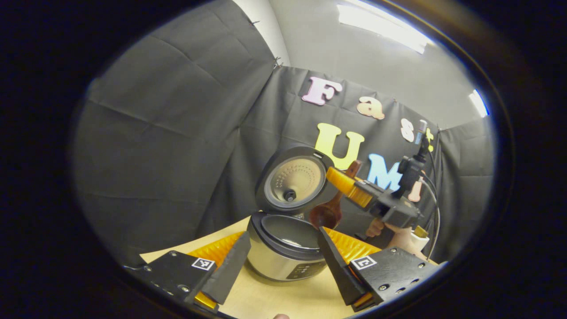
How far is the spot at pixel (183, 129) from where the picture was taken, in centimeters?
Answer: 53cm
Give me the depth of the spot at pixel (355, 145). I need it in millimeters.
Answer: 937mm
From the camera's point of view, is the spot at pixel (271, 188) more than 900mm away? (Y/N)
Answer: N
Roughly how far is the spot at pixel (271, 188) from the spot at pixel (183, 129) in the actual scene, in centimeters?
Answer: 53cm
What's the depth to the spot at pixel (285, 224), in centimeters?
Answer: 43cm
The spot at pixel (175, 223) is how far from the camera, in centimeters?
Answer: 52cm
